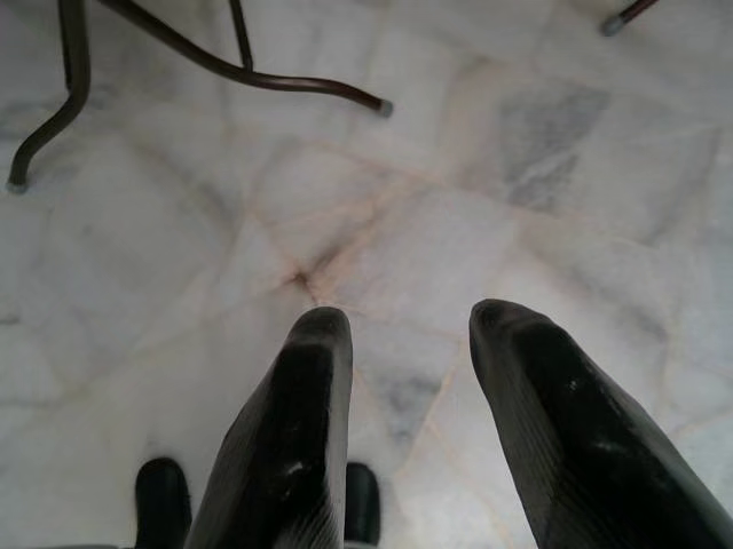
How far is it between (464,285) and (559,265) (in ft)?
0.495

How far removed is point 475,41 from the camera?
849 millimetres

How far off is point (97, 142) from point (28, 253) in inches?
9.17

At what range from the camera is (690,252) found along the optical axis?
722 mm

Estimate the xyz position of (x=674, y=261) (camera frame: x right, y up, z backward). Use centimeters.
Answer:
(47.7, 1.6, -71.6)

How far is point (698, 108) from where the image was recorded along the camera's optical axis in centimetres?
82.4

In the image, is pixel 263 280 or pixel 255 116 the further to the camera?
pixel 255 116

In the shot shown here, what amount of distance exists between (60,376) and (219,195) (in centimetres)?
37.5

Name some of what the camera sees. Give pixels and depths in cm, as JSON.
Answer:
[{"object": "black bent counter leg", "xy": [219, 63], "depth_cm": 66.0}]

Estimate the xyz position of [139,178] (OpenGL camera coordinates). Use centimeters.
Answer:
(-41.0, 16.7, -82.8)

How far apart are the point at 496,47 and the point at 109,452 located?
36.54 inches

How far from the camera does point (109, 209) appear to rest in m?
0.821

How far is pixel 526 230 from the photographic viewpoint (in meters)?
0.729

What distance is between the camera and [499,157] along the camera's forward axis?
778 mm

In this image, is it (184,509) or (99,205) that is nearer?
(184,509)

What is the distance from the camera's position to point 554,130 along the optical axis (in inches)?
31.50

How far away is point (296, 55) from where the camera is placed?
33.50 inches

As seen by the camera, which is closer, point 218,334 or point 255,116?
point 218,334
